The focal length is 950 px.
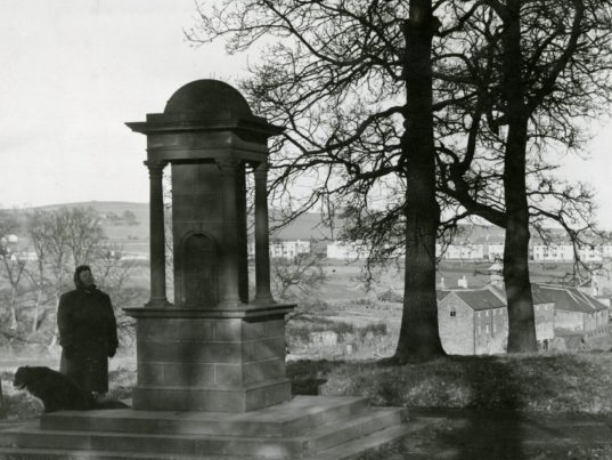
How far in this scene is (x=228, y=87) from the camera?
11.8m

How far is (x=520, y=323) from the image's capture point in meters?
18.9

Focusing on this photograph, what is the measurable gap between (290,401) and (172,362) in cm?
160

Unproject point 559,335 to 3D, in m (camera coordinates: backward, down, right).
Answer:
(-76.67, 8.54, 20.63)

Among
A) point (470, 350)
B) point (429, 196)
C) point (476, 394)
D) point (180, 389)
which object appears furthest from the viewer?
point (470, 350)

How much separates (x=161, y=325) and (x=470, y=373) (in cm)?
524

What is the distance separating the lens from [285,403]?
39.0 ft

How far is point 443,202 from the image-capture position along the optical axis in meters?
19.4

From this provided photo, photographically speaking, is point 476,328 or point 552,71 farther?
point 476,328

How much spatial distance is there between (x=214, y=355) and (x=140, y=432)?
126 centimetres

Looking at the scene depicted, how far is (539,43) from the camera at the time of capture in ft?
57.6

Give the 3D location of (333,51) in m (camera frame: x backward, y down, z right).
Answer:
(-16.71, -3.11, 0.48)

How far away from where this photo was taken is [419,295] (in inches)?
653

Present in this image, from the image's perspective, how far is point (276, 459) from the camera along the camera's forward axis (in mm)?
9736

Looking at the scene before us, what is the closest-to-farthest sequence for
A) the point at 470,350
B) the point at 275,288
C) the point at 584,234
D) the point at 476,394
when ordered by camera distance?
1. the point at 476,394
2. the point at 584,234
3. the point at 275,288
4. the point at 470,350

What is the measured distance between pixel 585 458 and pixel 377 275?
12658 millimetres

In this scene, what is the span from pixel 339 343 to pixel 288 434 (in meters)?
44.9

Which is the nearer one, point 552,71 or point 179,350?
point 179,350

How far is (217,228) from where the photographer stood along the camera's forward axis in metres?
11.8

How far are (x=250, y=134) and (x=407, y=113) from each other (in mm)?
5638

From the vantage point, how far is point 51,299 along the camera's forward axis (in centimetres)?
5455

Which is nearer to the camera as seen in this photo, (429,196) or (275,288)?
(429,196)

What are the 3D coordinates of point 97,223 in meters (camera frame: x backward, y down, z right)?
(-58.05, -0.40, -12.61)
